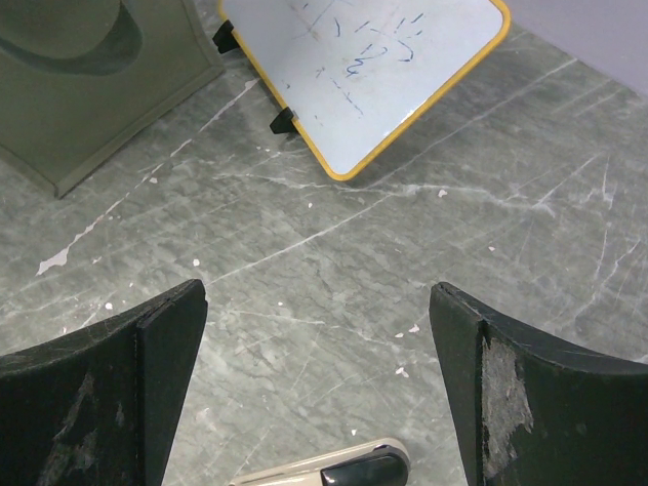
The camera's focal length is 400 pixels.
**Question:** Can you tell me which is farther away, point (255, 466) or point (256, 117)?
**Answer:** point (256, 117)

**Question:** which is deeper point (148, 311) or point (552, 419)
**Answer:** point (148, 311)

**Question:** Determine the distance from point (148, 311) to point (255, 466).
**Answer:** about 299 mm

